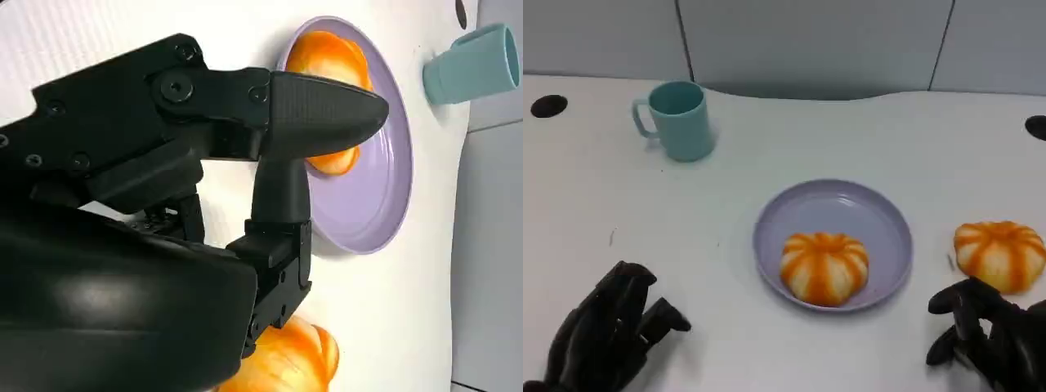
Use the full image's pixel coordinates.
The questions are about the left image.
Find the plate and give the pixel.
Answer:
[375,188]

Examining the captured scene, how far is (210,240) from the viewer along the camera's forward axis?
0.694 ft

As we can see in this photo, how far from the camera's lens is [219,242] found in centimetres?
21.6

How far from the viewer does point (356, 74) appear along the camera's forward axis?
0.28 metres
